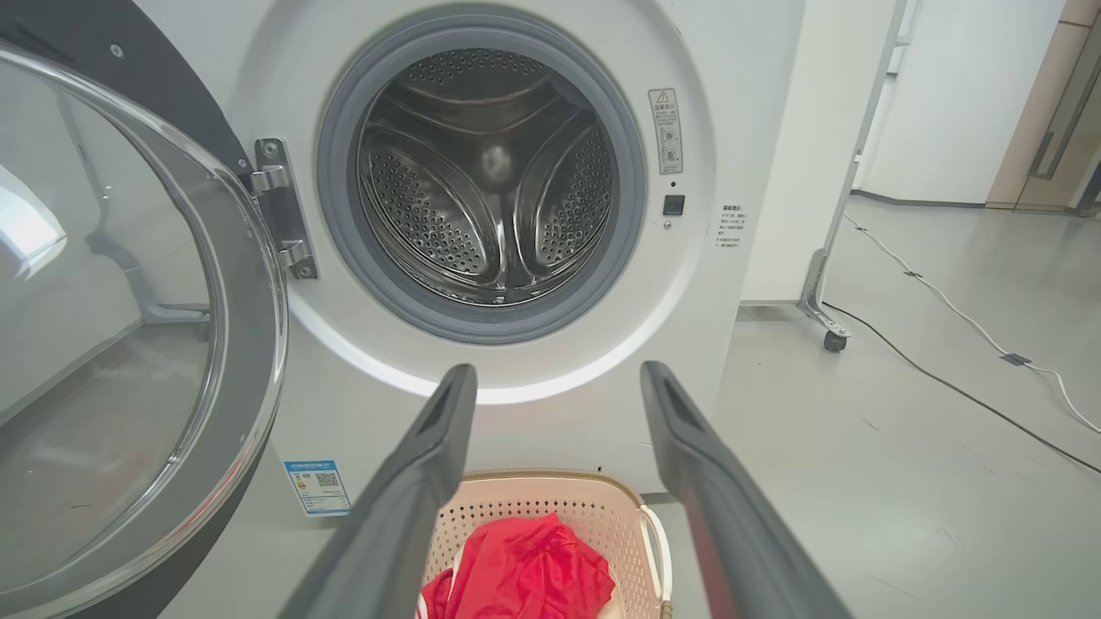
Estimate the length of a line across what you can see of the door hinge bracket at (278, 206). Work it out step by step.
True size ≈ 14.2 cm
Edges: (261, 138), (296, 278)
Size in the image = √((296 − 261)² + (278 − 138)²) = 144 px
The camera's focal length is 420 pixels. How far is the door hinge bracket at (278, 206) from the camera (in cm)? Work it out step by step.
Depth = focal length × true size ÷ size in the image = 420 × 14.2 ÷ 144 = 41.4 cm
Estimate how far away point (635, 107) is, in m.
0.408
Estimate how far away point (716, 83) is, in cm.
38.9
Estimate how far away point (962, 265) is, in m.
1.728
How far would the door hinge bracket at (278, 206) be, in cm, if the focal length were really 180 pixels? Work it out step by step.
Depth = focal length × true size ÷ size in the image = 180 × 14.2 ÷ 144 = 17.8 cm
